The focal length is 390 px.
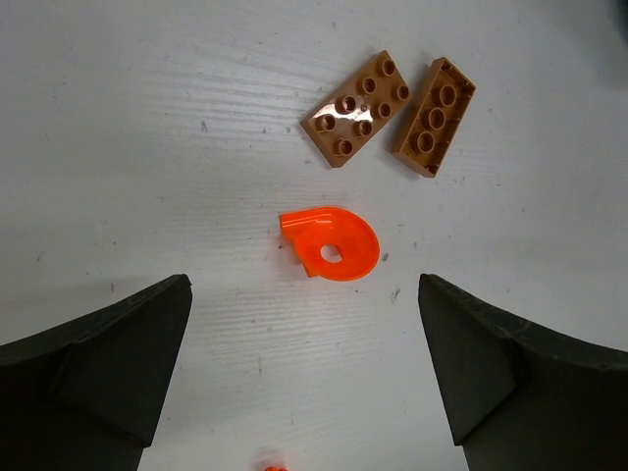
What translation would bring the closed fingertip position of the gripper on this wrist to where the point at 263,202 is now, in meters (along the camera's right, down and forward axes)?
(-0.022, -0.037, 0.054)

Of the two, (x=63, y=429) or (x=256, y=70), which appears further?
(x=256, y=70)

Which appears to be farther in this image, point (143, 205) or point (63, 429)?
point (143, 205)

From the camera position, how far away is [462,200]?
10.39 inches

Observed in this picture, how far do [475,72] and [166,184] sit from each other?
207mm

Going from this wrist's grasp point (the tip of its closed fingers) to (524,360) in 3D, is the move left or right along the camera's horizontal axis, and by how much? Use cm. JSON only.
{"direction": "right", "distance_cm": 4.7}

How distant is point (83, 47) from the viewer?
0.159 meters

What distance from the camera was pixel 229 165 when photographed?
19.3cm

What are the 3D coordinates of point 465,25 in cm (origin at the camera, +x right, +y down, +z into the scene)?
(9.5, -13.7, 24.1)

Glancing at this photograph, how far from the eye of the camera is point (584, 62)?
29.5 cm

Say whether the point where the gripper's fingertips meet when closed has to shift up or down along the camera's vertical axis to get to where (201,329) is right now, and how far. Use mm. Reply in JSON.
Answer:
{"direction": "down", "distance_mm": 30}

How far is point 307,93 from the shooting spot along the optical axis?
20.4 cm

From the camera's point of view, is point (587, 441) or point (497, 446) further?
point (497, 446)

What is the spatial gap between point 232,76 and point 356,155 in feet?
0.263

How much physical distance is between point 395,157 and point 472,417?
0.163 metres

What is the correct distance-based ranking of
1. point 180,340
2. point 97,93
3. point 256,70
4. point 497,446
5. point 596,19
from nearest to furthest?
1. point 497,446
2. point 180,340
3. point 97,93
4. point 256,70
5. point 596,19

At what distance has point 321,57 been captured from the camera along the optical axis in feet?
0.671

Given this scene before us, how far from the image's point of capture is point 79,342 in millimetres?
82

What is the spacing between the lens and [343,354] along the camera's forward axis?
24.1 centimetres

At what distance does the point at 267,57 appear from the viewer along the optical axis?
0.192 metres

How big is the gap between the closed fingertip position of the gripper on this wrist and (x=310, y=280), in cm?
7.4

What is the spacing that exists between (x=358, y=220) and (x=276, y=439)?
0.460 ft

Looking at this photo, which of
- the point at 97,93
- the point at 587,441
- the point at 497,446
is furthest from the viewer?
the point at 97,93

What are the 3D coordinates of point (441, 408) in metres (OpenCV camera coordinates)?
(0.094, 0.127, 0.288)

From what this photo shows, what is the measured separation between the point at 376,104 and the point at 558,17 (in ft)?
0.589

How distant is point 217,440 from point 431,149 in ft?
0.685

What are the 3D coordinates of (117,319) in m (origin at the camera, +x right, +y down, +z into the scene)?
(-0.051, 0.020, 0.098)
